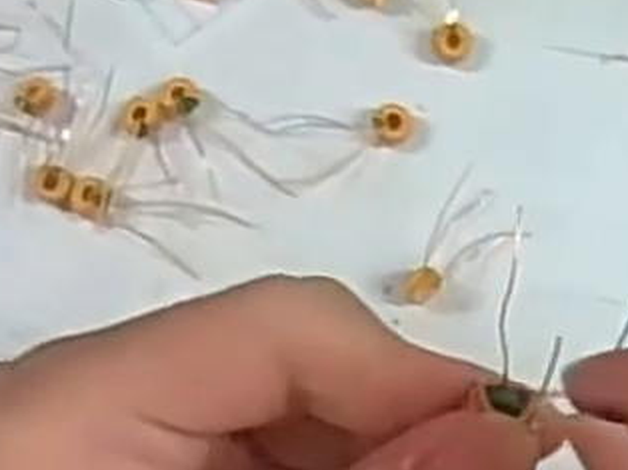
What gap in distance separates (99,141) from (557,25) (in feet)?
0.450

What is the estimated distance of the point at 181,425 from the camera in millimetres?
197

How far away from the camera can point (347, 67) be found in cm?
39.0

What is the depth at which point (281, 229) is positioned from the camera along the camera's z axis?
37.5 centimetres

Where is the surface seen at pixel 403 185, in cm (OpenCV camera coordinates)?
(2.5, -1.4, 37.6)

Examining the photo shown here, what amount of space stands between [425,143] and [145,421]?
0.657ft

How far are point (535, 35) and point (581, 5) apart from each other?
1.7cm

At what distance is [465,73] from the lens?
1.275 ft

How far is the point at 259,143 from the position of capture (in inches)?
15.06

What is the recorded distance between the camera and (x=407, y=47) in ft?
1.281

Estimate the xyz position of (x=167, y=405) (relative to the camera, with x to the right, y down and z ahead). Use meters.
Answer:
(-0.022, 0.025, 0.196)

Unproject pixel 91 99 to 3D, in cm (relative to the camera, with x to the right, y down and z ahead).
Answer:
(-6.3, -3.8, 38.8)

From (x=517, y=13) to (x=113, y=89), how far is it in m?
0.119

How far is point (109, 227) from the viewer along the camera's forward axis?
38.1 cm

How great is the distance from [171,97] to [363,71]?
0.182 ft

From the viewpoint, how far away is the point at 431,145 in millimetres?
381

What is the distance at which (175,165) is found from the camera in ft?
1.252

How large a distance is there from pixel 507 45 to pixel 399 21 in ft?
0.106
